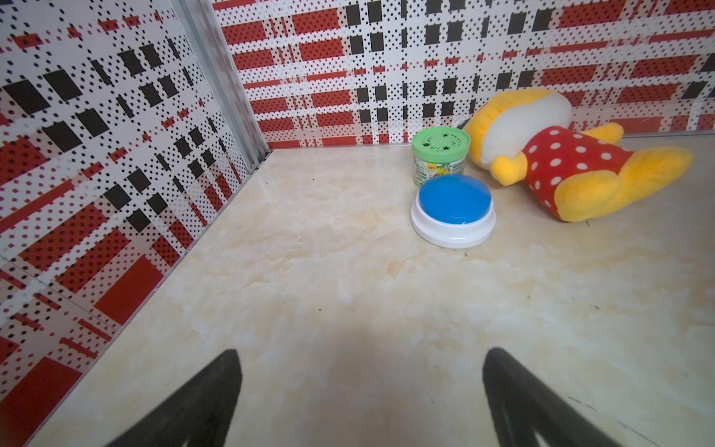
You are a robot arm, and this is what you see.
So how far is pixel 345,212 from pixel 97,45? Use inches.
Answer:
12.1 in
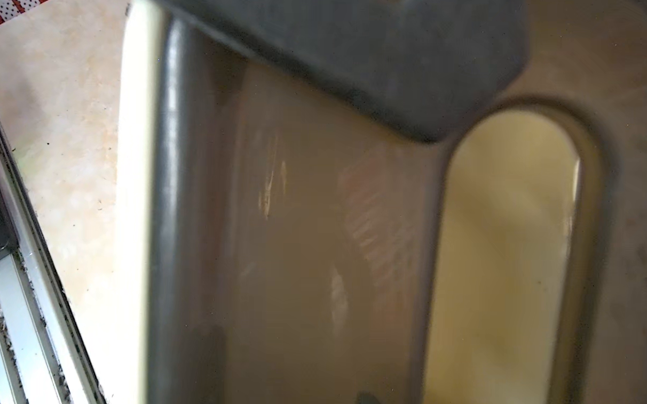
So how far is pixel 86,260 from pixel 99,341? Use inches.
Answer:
2.8 in
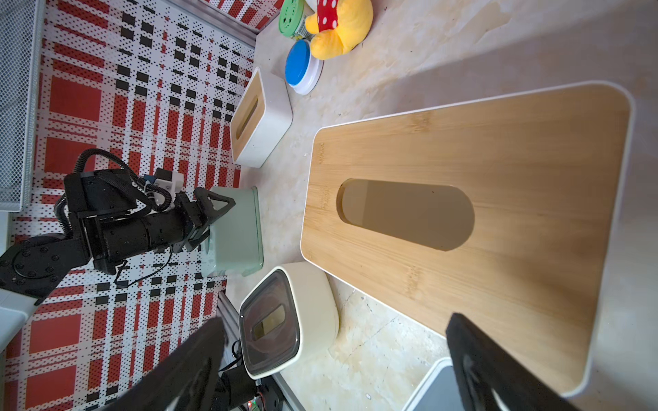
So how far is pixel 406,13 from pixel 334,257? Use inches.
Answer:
11.5 in
